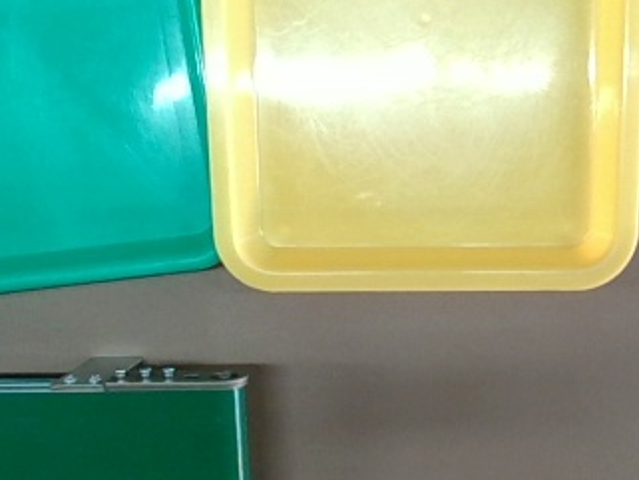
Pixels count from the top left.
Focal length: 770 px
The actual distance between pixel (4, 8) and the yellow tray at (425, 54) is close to 10.5 inches.
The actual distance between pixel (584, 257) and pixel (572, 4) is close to 6.2 inches.
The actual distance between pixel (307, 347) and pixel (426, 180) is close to 5.4 inches.
